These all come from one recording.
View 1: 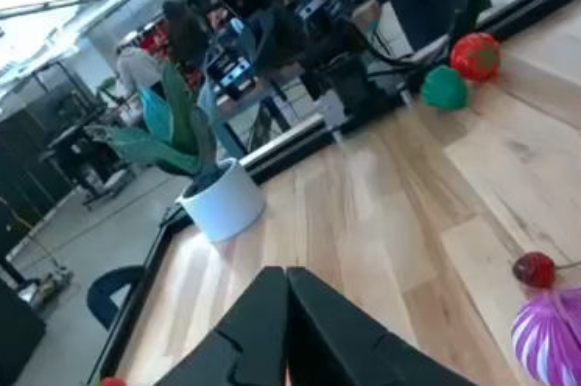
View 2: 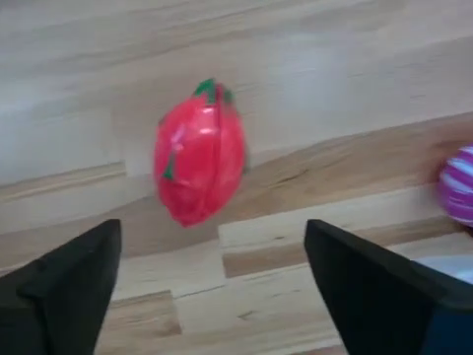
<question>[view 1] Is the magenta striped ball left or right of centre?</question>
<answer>Right</answer>
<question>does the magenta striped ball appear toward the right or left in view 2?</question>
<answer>Right</answer>
